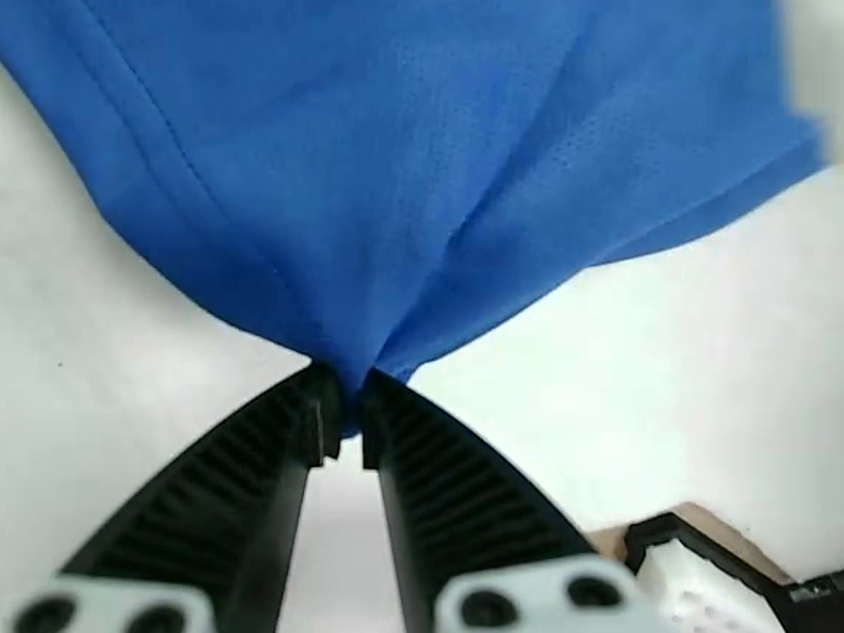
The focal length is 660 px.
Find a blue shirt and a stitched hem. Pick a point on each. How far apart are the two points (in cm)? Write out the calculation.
Blue shirt: pixel (424, 131), depth ≈ 14.3 cm
Stitched hem: pixel (152, 131), depth ≈ 14.4 cm
Difference in the image plane ≈ 5.9 cm
Depth difference = 14.4 - 14.3 = 0.1 cm
Total distance = √(difference in the image plane² + depth difference²) = √(5.9² + 0.1²) = 5.9 cm
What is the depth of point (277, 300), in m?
0.15
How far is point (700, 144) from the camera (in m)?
0.15
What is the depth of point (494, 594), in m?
0.07
